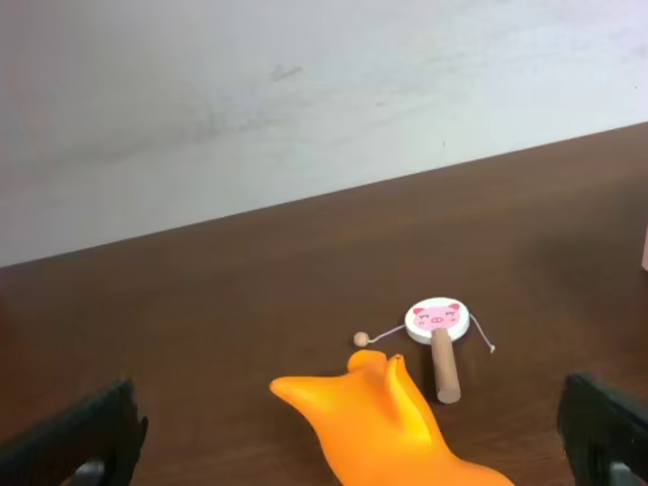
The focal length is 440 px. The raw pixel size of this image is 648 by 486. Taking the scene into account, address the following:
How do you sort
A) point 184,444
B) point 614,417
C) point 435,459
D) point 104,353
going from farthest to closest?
point 104,353 → point 184,444 → point 435,459 → point 614,417

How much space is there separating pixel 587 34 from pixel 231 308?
0.541 metres

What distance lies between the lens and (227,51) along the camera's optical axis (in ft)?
1.805

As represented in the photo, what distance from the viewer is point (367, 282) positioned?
0.425 meters

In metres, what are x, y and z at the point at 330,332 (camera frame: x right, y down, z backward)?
(0.006, 0.077, -0.377)

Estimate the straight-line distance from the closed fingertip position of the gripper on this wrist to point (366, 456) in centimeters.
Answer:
13.6

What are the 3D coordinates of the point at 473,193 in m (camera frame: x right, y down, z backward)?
(0.183, -0.060, -0.524)

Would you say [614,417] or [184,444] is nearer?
[614,417]

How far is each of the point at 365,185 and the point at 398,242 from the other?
175mm

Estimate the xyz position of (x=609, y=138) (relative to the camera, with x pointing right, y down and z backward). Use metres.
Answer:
(0.384, -0.141, -0.559)

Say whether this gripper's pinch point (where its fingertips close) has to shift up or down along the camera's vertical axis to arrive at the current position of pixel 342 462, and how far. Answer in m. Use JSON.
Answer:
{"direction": "down", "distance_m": 0.076}

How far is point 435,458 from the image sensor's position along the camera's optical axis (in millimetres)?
198

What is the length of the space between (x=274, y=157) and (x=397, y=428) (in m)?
0.468

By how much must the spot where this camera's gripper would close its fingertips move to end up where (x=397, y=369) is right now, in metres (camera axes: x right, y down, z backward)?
(0.031, 0.029, -0.121)

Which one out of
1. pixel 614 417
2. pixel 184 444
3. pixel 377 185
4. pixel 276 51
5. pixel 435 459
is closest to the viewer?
pixel 614 417

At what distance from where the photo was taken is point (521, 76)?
551mm

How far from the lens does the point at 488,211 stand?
1.568 ft

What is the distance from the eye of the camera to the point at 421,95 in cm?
56.7

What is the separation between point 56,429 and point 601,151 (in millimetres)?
623

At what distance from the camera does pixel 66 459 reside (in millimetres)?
74

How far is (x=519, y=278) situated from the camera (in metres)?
0.369

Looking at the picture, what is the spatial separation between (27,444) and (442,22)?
22.77 inches

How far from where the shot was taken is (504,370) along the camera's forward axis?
0.292m

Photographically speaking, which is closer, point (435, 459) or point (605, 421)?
point (605, 421)

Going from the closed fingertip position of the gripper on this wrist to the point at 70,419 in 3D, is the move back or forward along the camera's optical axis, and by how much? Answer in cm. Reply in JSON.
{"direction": "back", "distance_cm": 1.9}

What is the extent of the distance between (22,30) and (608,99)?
2.446 feet

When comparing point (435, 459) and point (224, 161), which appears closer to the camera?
point (435, 459)
